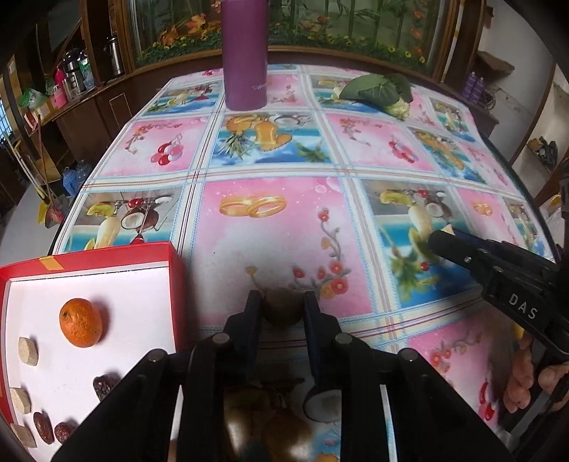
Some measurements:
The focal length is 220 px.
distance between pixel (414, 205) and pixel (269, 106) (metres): 0.243
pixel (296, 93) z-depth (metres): 0.316
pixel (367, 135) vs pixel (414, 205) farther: pixel (367, 135)
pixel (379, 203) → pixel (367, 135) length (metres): 0.125
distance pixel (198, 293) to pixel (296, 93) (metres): 0.349
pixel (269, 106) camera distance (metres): 0.283
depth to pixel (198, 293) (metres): 0.135
